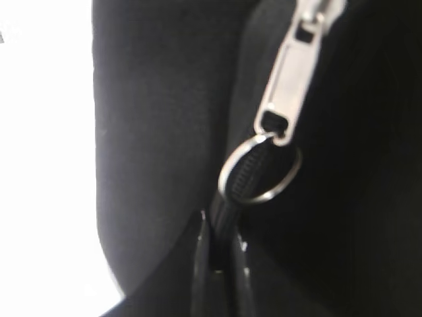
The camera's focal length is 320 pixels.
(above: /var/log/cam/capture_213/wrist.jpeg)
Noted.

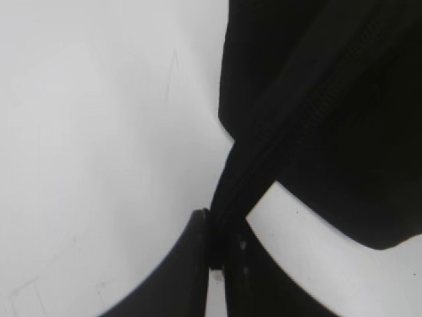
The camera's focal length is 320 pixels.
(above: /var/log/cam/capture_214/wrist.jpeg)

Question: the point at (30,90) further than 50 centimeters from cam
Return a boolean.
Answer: False

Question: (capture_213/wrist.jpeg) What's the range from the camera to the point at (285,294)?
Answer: The point at (285,294) sits about 6.9 centimeters away.

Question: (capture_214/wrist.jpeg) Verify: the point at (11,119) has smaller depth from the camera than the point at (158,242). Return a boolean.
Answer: False

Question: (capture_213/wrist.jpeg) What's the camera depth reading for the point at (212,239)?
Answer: Its depth is about 10.0 centimeters.

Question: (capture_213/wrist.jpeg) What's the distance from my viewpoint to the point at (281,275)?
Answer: Roughly 7.9 centimeters from the viewpoint.

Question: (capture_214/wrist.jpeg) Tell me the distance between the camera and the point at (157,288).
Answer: Its depth is about 7.1 centimeters.

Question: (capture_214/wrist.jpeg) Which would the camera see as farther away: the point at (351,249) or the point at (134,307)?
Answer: It would be the point at (351,249).

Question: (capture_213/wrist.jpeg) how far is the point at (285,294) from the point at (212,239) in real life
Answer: About 3.5 centimeters.

